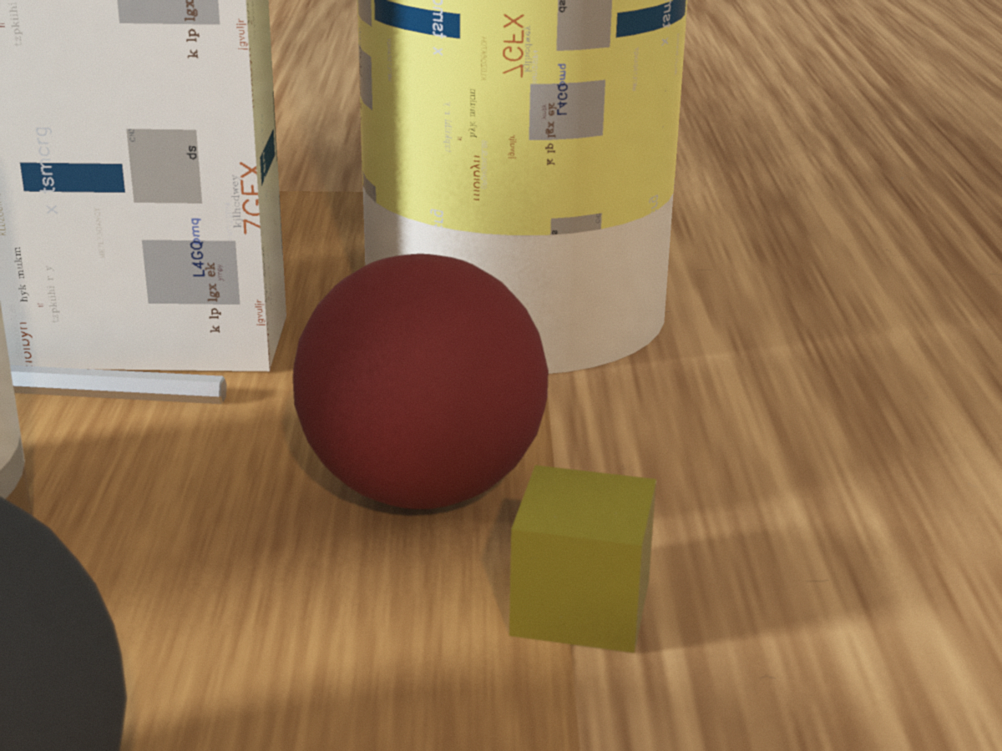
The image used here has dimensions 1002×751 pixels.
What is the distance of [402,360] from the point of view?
0.296m

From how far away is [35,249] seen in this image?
14.69 inches

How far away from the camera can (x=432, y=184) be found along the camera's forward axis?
14.71 inches

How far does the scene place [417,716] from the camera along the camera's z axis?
0.266 meters

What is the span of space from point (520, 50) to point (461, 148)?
0.030 metres

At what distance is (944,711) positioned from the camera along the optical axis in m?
0.270

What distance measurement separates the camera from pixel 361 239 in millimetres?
479

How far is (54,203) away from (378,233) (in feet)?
0.278

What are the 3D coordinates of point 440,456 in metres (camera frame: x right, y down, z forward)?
(-0.013, 0.017, 0.301)

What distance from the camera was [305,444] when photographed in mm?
356

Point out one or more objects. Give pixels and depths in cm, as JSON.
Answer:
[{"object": "block", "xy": [581, 558], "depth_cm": 27.6}]

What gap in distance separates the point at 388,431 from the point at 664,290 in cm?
14.0

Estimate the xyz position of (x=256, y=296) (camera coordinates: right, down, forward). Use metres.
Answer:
(-0.064, -0.021, 0.379)

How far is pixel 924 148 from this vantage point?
0.576 m

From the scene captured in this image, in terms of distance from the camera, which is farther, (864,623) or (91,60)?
(91,60)

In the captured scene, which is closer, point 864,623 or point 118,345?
point 864,623

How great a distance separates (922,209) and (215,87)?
270 millimetres

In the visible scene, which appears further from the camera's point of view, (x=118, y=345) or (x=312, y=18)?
(x=312, y=18)
